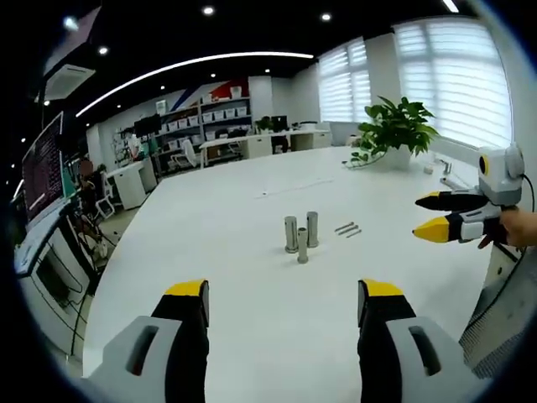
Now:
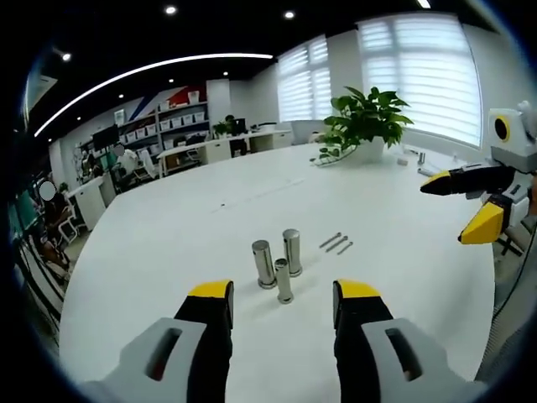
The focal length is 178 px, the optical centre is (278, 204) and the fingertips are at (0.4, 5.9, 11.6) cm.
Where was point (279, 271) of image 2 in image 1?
[300, 236]
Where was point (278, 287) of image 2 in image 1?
[299, 251]
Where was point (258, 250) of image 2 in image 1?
[288, 222]
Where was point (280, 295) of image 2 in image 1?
[299, 258]
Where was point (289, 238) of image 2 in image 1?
[310, 218]
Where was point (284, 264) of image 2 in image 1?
[304, 231]
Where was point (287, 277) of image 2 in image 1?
[305, 244]
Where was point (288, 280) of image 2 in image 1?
[305, 247]
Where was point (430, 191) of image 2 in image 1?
[422, 204]
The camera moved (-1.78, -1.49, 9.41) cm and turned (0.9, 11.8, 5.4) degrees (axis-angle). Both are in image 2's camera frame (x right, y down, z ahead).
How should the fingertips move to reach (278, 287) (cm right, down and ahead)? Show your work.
Same point in image 1: (299, 251)
Lens distortion: too large to triangulate
Estimated depth: about 17.9 cm
Right of the camera: about 0.0 cm
Down from the camera: about 9.1 cm
Offset = (right, down, depth) - fingertips = (0.0, 9.1, 17.9) - (0.4, 5.9, 11.6) = (-0.4, 3.2, 6.3) cm
Would the fingertips close on that exact spot? no
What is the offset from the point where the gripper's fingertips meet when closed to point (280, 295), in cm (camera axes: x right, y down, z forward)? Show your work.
Same point in image 1: (299, 258)
Lens distortion: too large to triangulate
Estimated depth: about 18.5 cm
Right of the camera: about 0.2 cm
Down from the camera: about 10.5 cm
Offset = (right, down, depth) - fingertips = (0.2, 10.5, 18.5) - (0.4, 5.9, 11.6) = (-0.2, 4.6, 6.9) cm
Would the fingertips close on that exact spot? no
